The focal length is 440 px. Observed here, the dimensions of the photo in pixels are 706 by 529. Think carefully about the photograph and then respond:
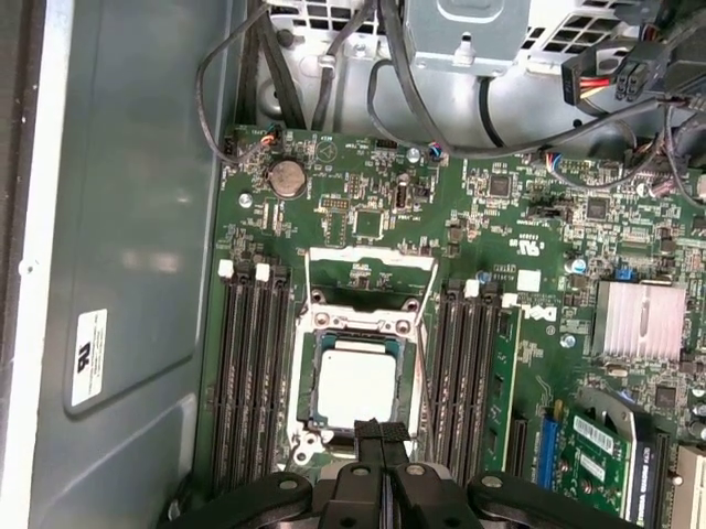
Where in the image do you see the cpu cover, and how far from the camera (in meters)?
[332, 257], 0.253 meters

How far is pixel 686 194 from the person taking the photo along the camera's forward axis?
0.248 meters

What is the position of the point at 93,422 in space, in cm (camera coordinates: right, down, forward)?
(-9.2, 5.4, 15.2)

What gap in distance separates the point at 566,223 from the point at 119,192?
0.230 m

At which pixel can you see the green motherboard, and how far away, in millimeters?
[364,211], 254 millimeters

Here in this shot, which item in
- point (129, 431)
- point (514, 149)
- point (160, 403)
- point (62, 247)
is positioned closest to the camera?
point (62, 247)

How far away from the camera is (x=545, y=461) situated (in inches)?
9.75

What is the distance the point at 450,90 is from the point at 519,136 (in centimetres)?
5.0

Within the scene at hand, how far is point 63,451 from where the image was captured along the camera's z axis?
0.137m

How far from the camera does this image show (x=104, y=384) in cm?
15.7

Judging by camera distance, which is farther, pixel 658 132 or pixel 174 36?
pixel 658 132

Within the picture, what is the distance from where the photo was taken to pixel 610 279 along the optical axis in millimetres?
253

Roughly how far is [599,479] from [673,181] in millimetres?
170

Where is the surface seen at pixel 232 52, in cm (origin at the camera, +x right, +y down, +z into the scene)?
(-7.0, -12.7, 25.1)

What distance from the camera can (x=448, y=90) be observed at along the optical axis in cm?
26.7

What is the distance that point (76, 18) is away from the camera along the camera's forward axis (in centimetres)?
12.1

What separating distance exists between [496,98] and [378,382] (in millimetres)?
186

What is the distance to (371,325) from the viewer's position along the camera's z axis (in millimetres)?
249

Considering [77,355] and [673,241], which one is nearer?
[77,355]
